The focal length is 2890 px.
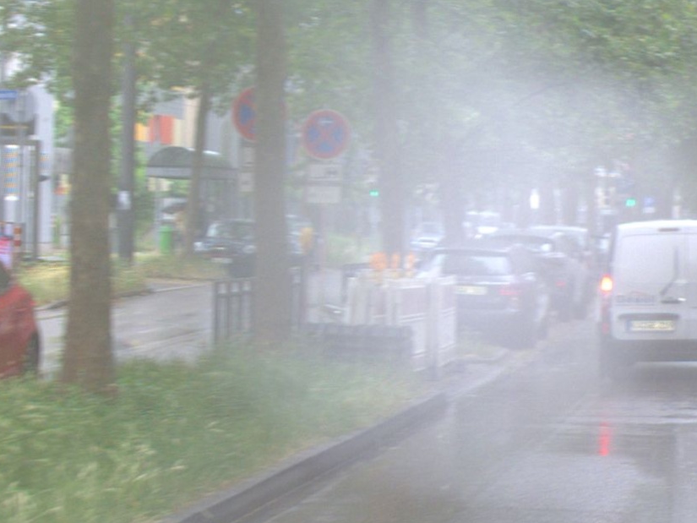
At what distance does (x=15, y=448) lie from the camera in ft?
49.9

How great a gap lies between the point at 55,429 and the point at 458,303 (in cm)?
1700

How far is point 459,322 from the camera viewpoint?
32466mm

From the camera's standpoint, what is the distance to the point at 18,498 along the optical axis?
12.9 meters

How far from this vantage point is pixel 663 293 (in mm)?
31738

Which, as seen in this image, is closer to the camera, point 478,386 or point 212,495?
point 212,495

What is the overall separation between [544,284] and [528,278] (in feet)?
0.75

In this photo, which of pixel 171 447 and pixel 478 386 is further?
pixel 478 386

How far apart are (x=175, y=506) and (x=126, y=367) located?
438cm

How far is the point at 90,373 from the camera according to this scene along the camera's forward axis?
19.1 meters

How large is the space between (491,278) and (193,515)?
944 inches

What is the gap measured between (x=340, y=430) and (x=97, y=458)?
6615mm

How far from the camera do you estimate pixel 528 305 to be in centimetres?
3872

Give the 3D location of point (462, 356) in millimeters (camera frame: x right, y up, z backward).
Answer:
(1285, -1055, -32550)

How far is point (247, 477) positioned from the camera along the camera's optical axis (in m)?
16.8

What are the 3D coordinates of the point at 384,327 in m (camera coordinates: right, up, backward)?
(0.38, -0.69, -30.22)

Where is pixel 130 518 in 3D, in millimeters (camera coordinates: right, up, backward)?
(-1049, -1229, -13951)

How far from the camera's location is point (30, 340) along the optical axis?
24.3 m

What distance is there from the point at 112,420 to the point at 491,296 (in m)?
22.1

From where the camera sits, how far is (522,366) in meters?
35.2
